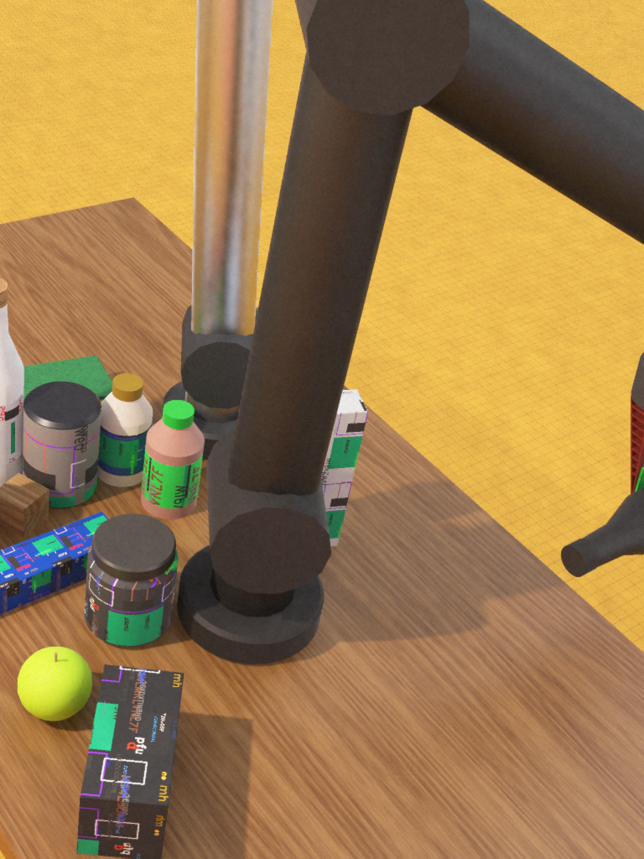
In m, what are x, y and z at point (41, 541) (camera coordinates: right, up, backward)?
(-0.261, -0.104, -1.137)

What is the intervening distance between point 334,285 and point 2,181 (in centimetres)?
252.2

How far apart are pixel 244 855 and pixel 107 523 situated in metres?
0.306

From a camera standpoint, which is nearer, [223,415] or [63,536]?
[63,536]

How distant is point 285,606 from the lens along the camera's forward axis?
1117 mm

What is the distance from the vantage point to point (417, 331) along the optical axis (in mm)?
2956

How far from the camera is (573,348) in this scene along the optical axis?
3010 mm

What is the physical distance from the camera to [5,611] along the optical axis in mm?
1107

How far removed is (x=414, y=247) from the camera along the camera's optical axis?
3.278 metres

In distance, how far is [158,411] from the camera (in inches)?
53.97

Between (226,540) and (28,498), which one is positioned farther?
(28,498)

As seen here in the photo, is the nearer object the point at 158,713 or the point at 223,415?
the point at 158,713

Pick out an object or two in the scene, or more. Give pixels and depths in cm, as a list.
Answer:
- bottle (173, 463): 119.1 cm
- jar (131, 580): 104.4 cm

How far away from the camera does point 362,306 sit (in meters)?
0.936

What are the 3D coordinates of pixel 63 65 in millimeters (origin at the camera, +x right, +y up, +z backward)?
(-810, 1138, -3830)

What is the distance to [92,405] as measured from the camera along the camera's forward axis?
118.4 centimetres

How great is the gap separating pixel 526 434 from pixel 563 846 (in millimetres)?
1741

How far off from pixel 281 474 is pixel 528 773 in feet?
1.123
